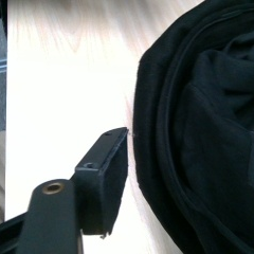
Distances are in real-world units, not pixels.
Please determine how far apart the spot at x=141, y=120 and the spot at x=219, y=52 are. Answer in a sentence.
Taking depth into account, the spot at x=141, y=120 and the spot at x=219, y=52 are 82 mm apart.

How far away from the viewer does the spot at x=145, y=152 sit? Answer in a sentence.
Relative to the camera, the spot at x=145, y=152 sits at a depth of 154 mm.

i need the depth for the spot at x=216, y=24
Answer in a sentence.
Relative to the camera, the spot at x=216, y=24 sits at a depth of 173 mm.

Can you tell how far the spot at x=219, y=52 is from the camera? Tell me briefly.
The spot at x=219, y=52 is at a depth of 171 mm.

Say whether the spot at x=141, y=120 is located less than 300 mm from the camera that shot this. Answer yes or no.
Yes.

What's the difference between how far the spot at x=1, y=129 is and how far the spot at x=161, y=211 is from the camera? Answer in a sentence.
Measured from the camera, the spot at x=1, y=129 sits behind the spot at x=161, y=211 by 909 mm.

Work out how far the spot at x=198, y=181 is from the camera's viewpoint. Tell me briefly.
The spot at x=198, y=181 sits 137 mm from the camera.

